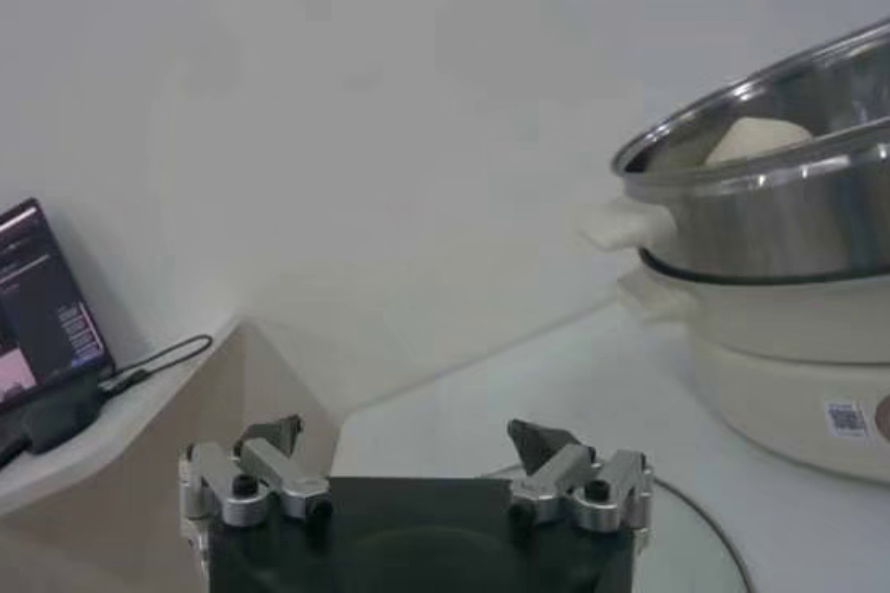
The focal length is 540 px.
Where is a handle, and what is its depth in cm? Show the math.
Position in the image: (630, 225)
Edge pixels: (580, 227), (672, 219)
Apparent size = sqrt((672 - 580)^2 + (227 - 219)^2) = 92 px
Actual size: about 6.6 cm
Distance from the camera = focal length * actual size / apparent size = 540 * 6.6 / 92 = 38.7 cm
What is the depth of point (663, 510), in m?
0.379
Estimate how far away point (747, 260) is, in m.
0.306
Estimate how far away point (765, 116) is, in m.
0.445
